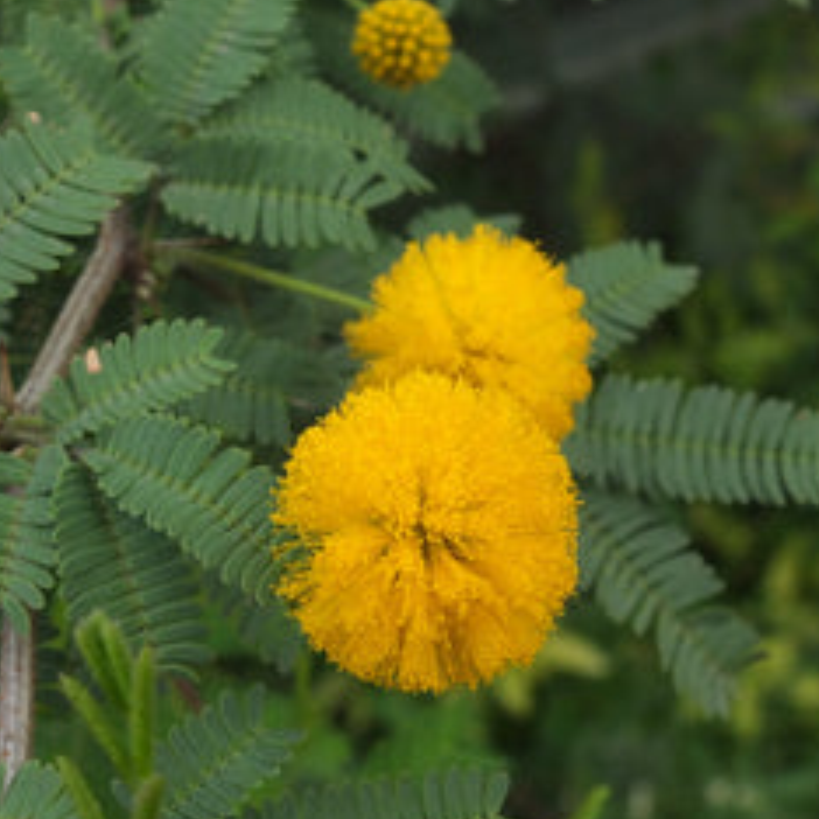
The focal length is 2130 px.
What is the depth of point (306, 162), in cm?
10.4
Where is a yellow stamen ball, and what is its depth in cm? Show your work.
Pixel: (428, 533)
Edges: (411, 376), (446, 687)
Size in pixels = √((446 − 411)² + (687 − 376)²) = 313 px
Real size ≈ 1.3 cm
Depth = focal length × real size ÷ size in pixels = 2130 × 1.3 ÷ 313 = 8.8 cm
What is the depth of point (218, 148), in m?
0.11
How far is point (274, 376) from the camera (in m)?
0.11
